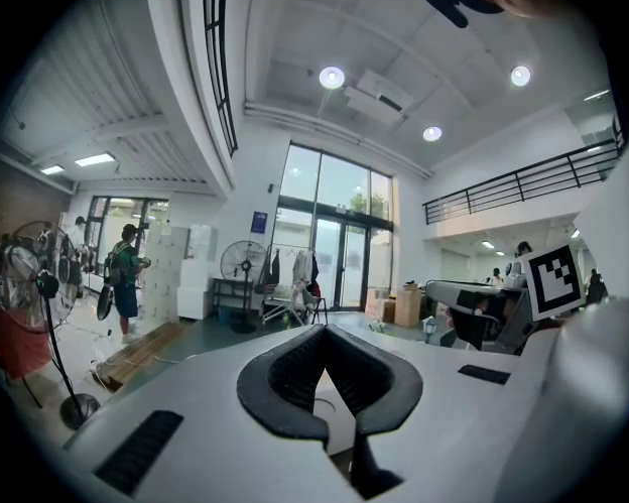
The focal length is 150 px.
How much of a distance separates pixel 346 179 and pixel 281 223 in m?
2.24

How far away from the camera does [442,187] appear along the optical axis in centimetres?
382.7

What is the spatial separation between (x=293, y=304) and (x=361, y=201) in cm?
329.2

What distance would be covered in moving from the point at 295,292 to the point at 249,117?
14.310ft

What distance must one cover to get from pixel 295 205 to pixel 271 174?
2.918ft

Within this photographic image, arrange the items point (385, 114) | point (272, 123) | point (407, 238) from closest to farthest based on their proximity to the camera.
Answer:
point (385, 114) → point (272, 123) → point (407, 238)

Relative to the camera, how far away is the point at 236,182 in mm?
2886

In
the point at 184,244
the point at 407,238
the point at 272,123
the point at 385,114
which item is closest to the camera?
the point at 184,244

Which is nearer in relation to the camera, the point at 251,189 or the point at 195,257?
the point at 195,257

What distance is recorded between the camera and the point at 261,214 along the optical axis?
119.84 inches

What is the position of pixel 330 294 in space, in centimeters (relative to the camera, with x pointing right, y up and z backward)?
(38.1, -106.8, -364.6)

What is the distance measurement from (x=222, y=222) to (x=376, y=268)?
3.95 meters

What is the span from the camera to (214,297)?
2427 millimetres

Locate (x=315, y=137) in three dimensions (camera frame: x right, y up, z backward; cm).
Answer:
(-0.6, 303.7, -348.8)

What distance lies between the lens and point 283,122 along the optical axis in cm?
302.3

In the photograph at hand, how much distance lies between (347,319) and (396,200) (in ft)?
12.19

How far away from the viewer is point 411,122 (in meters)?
3.17

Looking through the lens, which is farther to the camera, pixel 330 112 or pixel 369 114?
pixel 330 112

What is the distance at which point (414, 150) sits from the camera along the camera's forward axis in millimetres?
4167

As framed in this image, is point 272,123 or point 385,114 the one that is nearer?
point 385,114

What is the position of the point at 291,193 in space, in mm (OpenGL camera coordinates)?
(-547, 1401, -3487)

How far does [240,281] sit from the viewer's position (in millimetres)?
2515

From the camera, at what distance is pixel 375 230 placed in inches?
163.01
